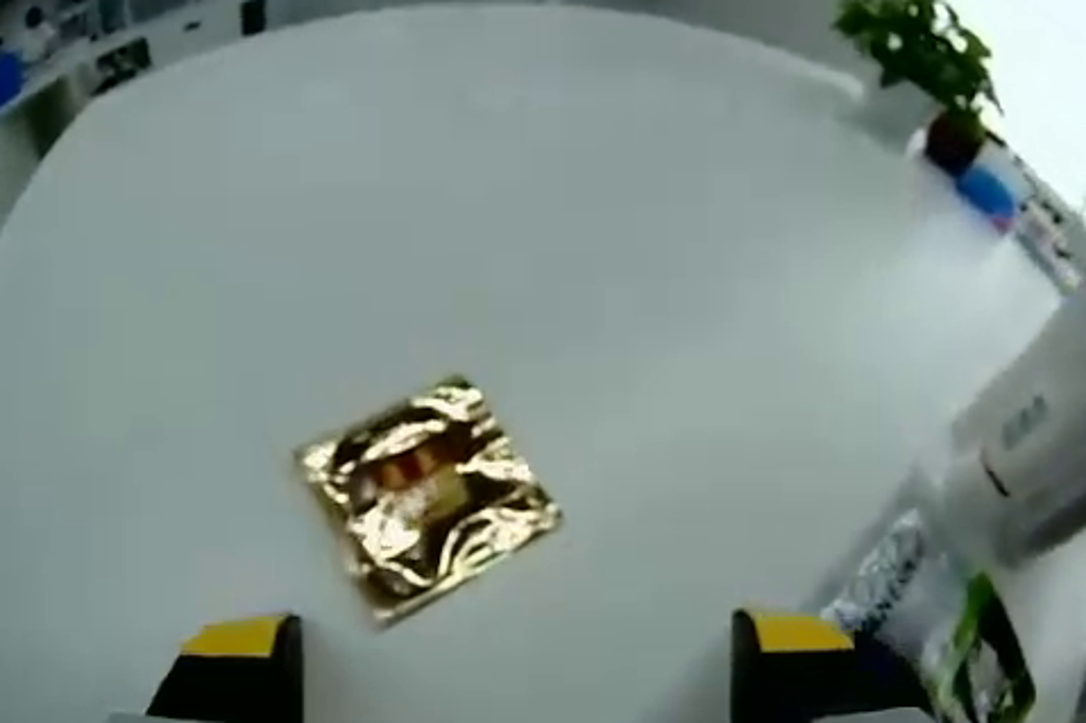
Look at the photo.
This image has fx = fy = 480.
How much jaw opening does the gold foil sachet at (427,490) require? Answer: Approx. 0.061 meters
